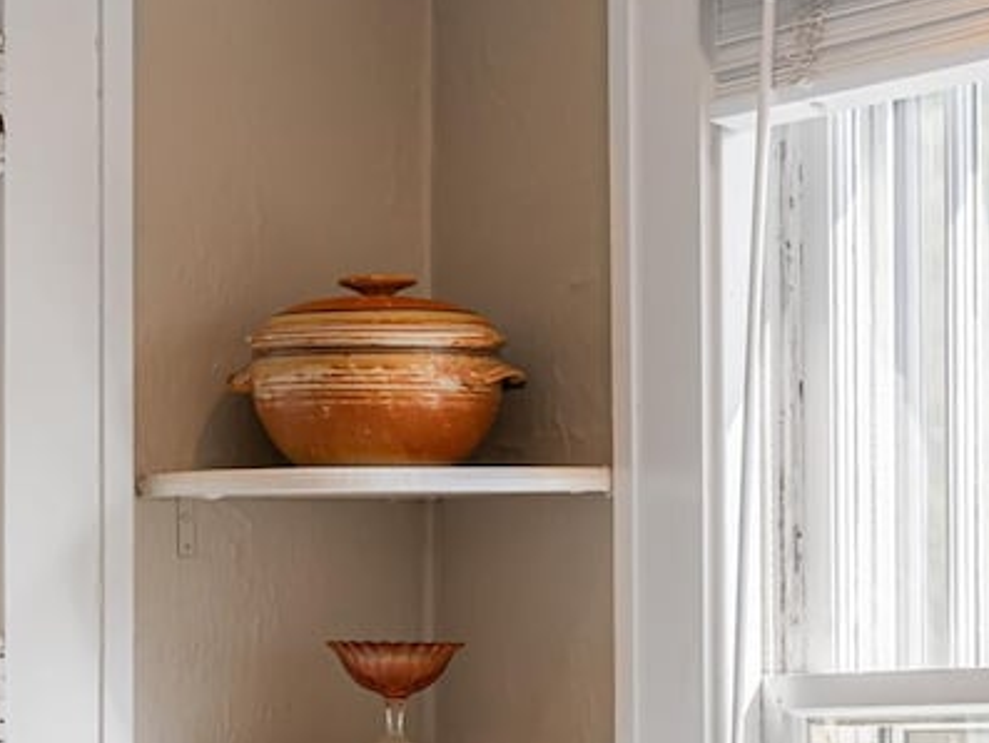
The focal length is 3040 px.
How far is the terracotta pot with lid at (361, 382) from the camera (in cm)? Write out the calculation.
Endpoints: (232, 378), (525, 378)
Actual size ≈ 28.5 cm
Apparent size = 525 - 232 = 293 px
Distance = focal length · actual size / apparent size = 3040 · 28.5 / 293 = 295.7 cm
